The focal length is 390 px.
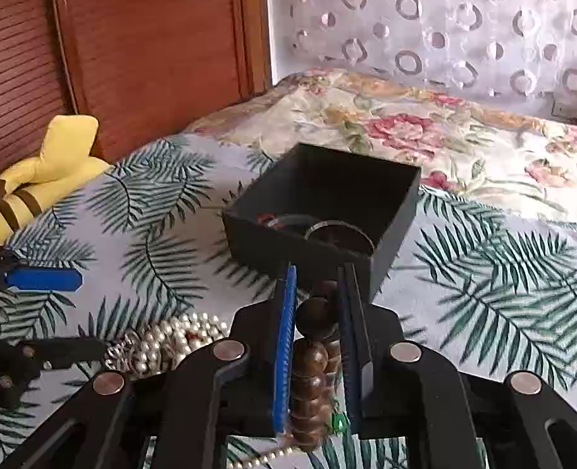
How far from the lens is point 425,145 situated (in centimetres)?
106.3

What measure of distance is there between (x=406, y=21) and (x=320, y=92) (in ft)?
3.02

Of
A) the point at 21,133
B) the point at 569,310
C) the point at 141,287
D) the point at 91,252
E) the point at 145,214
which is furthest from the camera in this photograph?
the point at 21,133

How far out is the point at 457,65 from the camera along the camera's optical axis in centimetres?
179.6

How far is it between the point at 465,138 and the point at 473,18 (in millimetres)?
1017

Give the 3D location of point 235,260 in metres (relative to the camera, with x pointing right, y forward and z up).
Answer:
(-0.046, 0.340, -0.023)

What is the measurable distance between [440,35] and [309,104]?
105.6 centimetres

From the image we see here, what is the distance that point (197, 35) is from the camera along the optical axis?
1.16 meters

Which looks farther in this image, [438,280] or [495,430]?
[438,280]

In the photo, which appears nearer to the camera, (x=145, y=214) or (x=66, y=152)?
(x=145, y=214)

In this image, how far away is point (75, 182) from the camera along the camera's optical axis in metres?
0.69

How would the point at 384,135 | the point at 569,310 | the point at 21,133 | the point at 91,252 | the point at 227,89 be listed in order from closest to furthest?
the point at 569,310, the point at 91,252, the point at 21,133, the point at 384,135, the point at 227,89

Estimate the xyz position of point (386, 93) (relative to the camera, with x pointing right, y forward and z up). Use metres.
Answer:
(0.364, 1.358, 0.520)

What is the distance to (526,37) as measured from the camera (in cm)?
150.6

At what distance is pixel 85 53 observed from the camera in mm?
840

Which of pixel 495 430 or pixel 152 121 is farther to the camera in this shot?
pixel 152 121

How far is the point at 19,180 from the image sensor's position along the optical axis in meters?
0.59

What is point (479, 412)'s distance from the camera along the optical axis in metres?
0.07

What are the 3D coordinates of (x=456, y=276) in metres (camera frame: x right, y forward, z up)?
(0.138, 0.303, -0.038)

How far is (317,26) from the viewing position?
208.1 centimetres

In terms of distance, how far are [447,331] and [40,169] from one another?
71.1cm

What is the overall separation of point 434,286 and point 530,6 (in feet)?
6.23

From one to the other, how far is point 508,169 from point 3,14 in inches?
53.48
